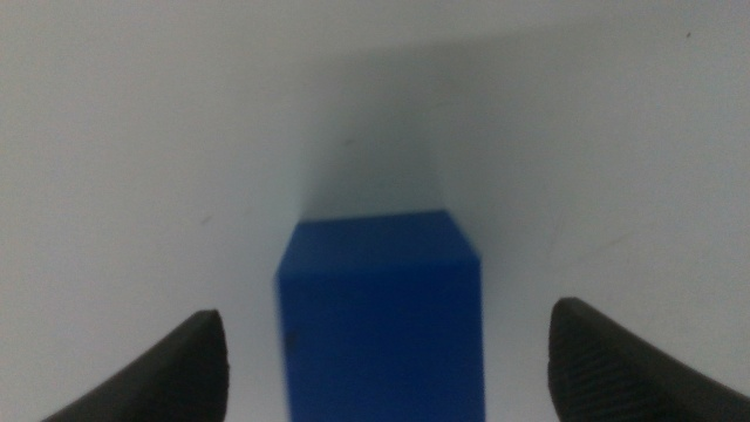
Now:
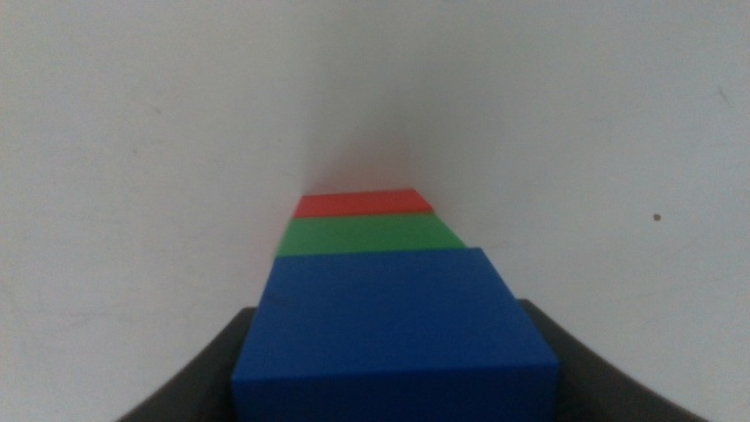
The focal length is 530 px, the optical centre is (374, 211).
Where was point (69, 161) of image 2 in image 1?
out of view
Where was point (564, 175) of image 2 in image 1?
out of view
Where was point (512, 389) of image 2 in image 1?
on the gripper
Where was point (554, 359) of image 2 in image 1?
on the gripper
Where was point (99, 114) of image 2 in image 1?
out of view
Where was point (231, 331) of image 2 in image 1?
on the gripper
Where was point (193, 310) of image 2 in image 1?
out of view
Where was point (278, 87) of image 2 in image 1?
out of view
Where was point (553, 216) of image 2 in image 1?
out of view
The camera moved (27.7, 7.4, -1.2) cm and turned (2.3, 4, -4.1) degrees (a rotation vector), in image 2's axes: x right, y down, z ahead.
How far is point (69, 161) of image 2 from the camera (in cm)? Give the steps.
In image 1: out of view, so can't triangulate
Depth ≈ 21.9 cm
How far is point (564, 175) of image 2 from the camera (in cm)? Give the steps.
In image 1: out of view, so can't triangulate
Depth ≈ 24.0 cm
